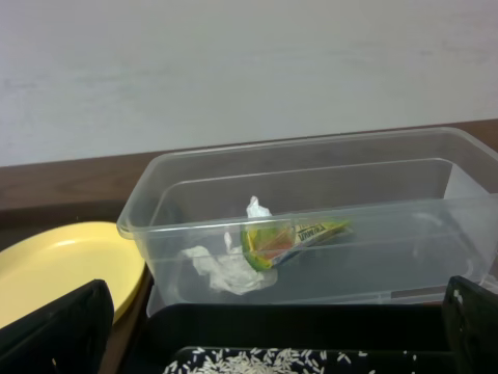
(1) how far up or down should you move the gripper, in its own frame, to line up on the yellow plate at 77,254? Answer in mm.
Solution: down: 158
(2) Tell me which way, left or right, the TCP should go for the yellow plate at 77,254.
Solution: left
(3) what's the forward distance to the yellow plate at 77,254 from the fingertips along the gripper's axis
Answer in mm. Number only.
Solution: 241
